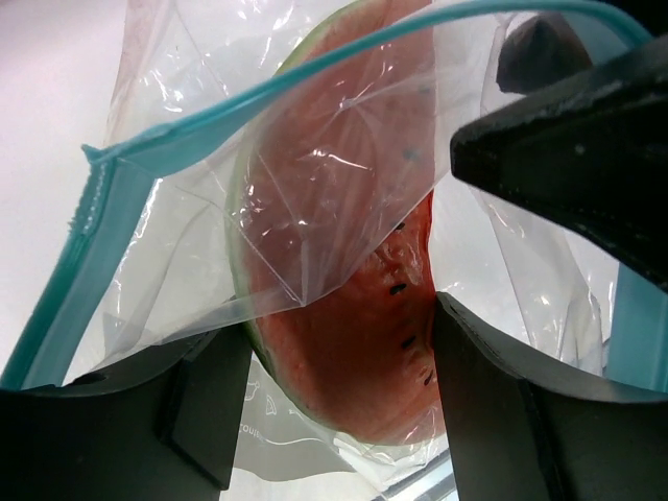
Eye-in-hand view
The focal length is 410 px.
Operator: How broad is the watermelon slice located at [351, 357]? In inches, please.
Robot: 2.4 in
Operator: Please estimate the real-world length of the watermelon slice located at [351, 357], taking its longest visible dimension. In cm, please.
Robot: I'd say 10.7 cm.
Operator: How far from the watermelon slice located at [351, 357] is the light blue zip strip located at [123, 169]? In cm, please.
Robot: About 17.1 cm apart.
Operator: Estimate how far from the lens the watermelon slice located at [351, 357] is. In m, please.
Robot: I'd estimate 0.125 m.
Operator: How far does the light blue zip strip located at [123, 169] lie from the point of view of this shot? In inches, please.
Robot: Roughly 8.6 in from the viewpoint.
